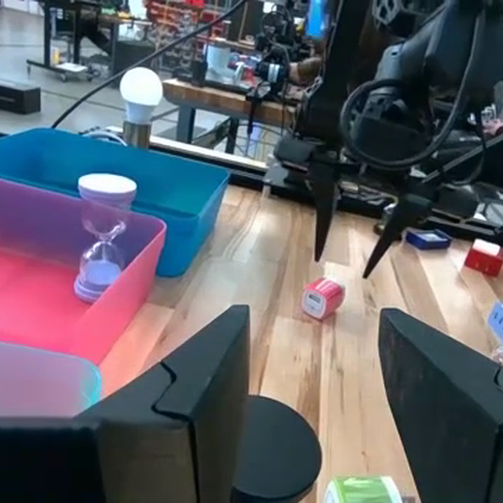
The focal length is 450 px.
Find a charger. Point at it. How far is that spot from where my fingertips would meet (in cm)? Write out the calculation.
Where the fingertips would meet: at (314, 335), depth ~ 11.0 cm
Charger: at (322, 296), depth ~ 41.1 cm
Ahead = object depth - fingertip depth = 41.1 - 11.0 = 30.1 cm
Right of the fingertips ~ 3.5 cm
Down from the fingertips ~ 1.8 cm
Straight-line distance = sqrt(ahead**2 + right**2 + down**2) = sqrt(30.1**2 + 3.5**2 + 1.8**2) = 30.4 cm
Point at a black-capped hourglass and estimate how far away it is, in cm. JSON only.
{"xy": [273, 446], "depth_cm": 16.4}
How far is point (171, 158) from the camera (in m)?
0.601
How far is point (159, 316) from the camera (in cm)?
37.2
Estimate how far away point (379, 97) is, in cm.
35.3
